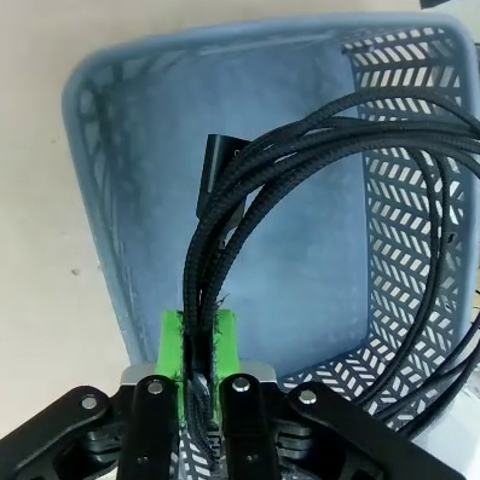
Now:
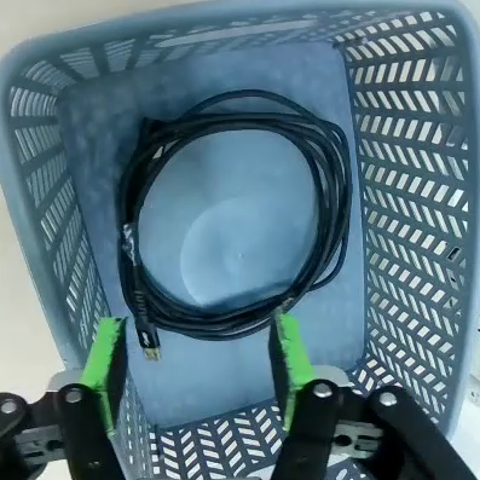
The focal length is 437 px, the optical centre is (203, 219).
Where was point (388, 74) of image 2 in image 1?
[392, 79]
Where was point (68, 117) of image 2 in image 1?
[103, 114]
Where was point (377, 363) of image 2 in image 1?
[380, 342]
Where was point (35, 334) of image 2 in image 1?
[67, 317]
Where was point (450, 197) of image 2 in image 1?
[447, 188]
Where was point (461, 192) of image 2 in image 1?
[457, 184]
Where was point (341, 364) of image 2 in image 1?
[346, 344]
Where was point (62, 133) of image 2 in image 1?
[99, 129]
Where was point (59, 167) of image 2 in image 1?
[102, 159]
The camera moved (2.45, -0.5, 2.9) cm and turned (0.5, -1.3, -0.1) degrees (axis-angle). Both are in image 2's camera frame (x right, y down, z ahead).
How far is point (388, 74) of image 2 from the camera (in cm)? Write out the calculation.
In image 1: (392, 79)
Lens distortion: too large to triangulate
Depth ≈ 24.9 cm
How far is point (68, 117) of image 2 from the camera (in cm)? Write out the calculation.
In image 1: (103, 114)
Lens distortion: too large to triangulate
Depth ≈ 26.1 cm
